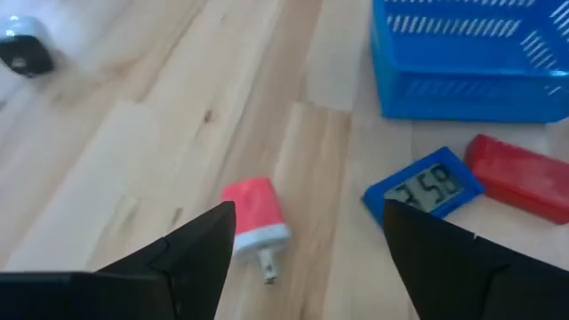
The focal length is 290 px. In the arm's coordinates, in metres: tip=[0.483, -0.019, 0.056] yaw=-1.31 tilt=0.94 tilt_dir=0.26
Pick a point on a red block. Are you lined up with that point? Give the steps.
Red block: at (520, 174)
Where the gripper would land if lowered vertically: (304, 259)
Error right in the image: about 0.131 m
Error up in the image: about 0.045 m
Image right, in the arm's axes = (cos(yaw), sin(yaw)) = (cos(-1.31), sin(-1.31)) = (0.258, -0.966)
Image up, in the arm's axes = (-sin(yaw), cos(yaw)) = (0.966, 0.258)
Move = error right * image right + error up * image up = 0.131 * (0.258, -0.966) + 0.045 * (0.966, 0.258) = (0.077, -0.115) m
Target = tip + move = (0.483, -0.019) + (0.077, -0.115) = (0.560, -0.134) m
Distance to move = sqrt(0.077^2 + (-0.115)^2) = 0.138 m
Lined up (within 0.02 m)? 0.138 >= 0.02, so no
